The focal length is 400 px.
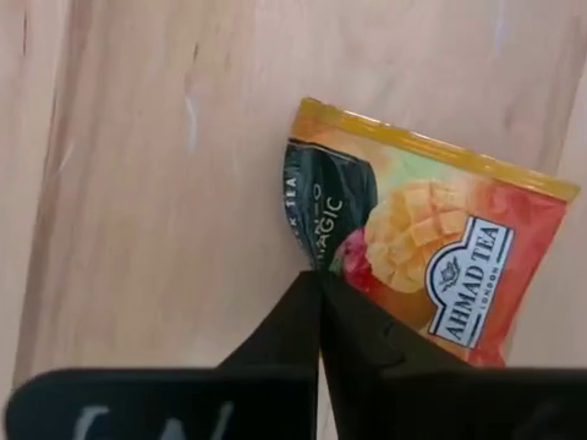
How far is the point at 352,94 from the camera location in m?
0.102

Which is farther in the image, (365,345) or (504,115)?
(504,115)

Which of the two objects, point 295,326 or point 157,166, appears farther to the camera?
point 157,166

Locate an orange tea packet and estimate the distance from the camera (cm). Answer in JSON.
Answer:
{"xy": [434, 245], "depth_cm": 9.7}

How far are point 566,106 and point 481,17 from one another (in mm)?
34

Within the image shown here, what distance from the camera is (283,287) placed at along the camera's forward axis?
0.347ft

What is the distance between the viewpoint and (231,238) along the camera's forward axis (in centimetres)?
10.3

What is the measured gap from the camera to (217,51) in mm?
97

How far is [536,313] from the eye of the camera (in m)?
0.115

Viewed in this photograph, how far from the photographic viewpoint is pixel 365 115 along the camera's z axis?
103 mm

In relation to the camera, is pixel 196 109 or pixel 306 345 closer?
pixel 306 345

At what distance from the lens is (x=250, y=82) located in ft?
0.323

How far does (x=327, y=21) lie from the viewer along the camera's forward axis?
0.099 m

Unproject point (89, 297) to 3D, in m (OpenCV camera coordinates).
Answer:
(-0.053, 0.020, 0.101)

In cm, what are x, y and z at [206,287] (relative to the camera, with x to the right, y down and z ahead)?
(-2.3, 1.8, 10.4)

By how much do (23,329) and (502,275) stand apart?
0.402ft

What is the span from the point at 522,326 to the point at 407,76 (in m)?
0.078

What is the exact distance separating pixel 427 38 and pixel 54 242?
10.8 cm
